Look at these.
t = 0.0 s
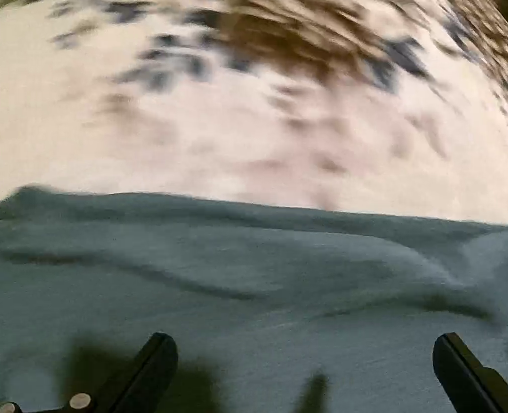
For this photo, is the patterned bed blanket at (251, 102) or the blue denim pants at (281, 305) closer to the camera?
The blue denim pants

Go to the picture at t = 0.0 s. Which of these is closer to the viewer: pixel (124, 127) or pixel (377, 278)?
Pixel (377, 278)

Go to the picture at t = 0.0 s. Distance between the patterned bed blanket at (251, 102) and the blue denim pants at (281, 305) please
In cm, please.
13.4 centimeters

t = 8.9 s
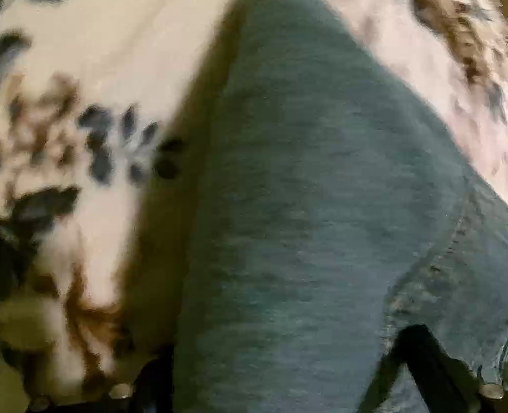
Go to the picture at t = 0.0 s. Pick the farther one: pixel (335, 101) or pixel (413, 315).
Pixel (335, 101)

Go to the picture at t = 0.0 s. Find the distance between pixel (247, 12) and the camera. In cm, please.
23.8 centimeters

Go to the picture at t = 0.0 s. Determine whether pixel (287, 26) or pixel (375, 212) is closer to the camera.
Pixel (375, 212)

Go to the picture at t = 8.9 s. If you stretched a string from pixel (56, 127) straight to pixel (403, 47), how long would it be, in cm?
18.4 centimeters

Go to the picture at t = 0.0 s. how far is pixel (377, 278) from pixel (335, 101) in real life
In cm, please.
12.8 centimeters

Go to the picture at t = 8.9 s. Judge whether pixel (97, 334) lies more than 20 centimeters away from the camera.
No

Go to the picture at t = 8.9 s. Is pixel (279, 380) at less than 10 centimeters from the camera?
Yes

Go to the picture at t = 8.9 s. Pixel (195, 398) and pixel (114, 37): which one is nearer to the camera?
Pixel (195, 398)

